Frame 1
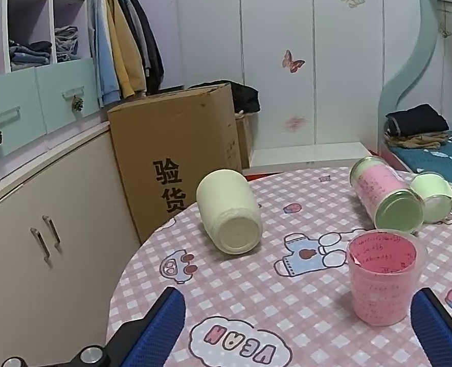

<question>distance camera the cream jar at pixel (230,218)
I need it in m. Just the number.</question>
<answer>0.351</answer>
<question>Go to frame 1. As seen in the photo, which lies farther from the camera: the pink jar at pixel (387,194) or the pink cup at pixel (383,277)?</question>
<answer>pink jar</answer>
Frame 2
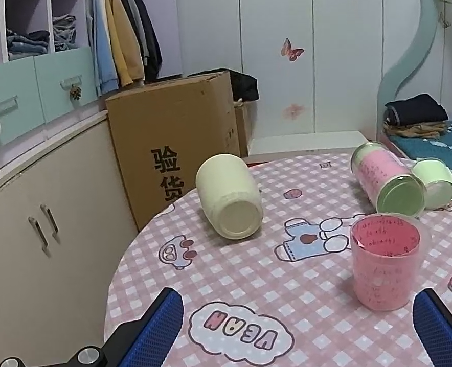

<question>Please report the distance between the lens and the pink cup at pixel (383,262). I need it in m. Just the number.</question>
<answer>0.206</answer>
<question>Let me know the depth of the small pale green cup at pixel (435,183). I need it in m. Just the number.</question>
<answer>0.334</answer>
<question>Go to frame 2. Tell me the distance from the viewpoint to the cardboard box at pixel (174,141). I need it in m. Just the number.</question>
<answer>1.148</answer>
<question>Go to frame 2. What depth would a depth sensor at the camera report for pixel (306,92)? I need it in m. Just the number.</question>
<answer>1.674</answer>
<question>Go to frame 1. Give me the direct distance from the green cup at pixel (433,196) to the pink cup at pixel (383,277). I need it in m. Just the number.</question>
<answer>0.202</answer>
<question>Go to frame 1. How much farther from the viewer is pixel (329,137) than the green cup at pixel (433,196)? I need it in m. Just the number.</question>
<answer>1.407</answer>
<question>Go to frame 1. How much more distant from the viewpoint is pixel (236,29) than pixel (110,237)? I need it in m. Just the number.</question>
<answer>0.443</answer>
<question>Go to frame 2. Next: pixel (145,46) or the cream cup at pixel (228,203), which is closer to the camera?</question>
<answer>cream cup at pixel (228,203)</answer>
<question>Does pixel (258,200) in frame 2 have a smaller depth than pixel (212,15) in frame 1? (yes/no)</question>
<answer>Yes.</answer>
